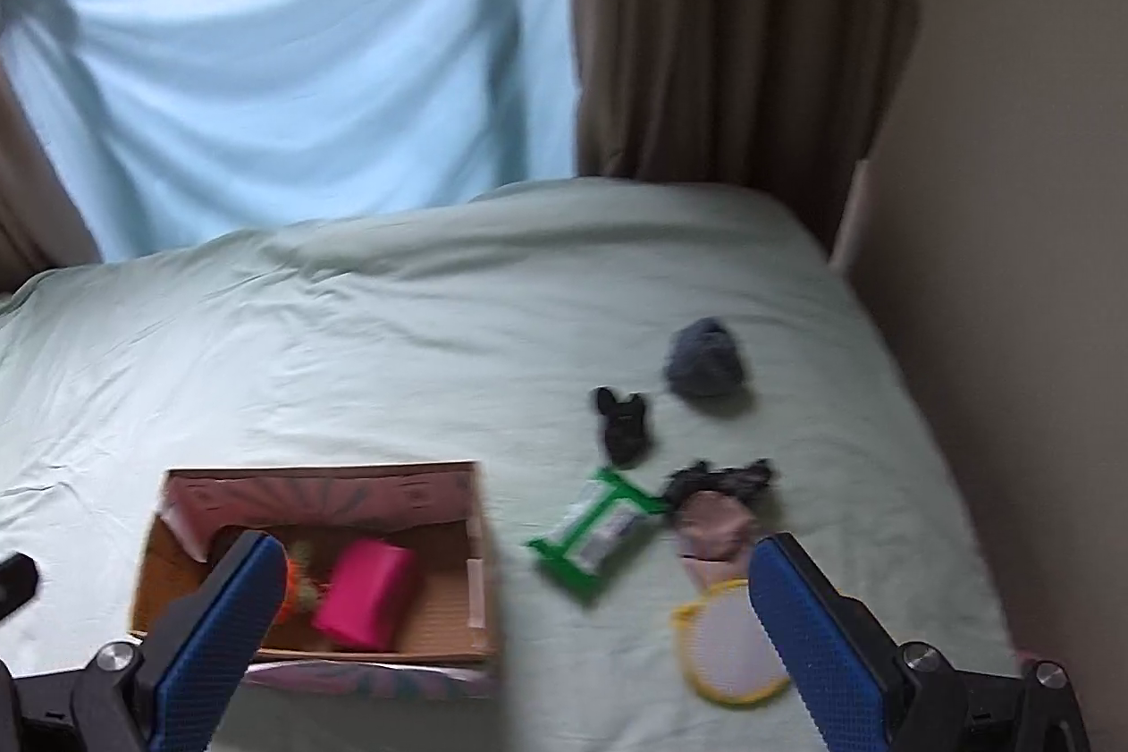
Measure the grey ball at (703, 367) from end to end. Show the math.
Actual size ≈ 8.2 cm
Edge pixels: (689, 325), (713, 397)
Size in pixels = √((713 − 689)² + (397 − 325)²) = 76 px
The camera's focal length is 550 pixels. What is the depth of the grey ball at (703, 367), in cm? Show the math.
Distance = focal length × actual size ÷ size in pixels = 550 × 8.2 ÷ 76 = 59.3 cm
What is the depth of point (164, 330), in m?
0.749
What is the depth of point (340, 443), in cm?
58.7
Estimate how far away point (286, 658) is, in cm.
34.4
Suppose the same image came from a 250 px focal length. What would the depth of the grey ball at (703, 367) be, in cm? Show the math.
Distance = focal length × actual size ÷ size in pixels = 250 × 8.2 ÷ 76 = 27.0 cm
